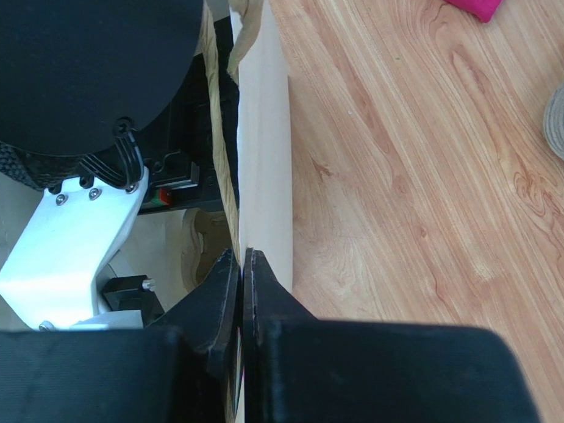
[request] Tell me the distance between the camera and pixel (x=16, y=54).
a. 6.1 cm b. 9.2 cm
[reply] a
[request] What's the depth to pixel (x=300, y=122)?
a. 20.5 cm b. 38.4 cm
[reply] b
[request] Is pixel (x=483, y=75) more distant from the camera than 80 cm?
a. No b. Yes
[reply] a
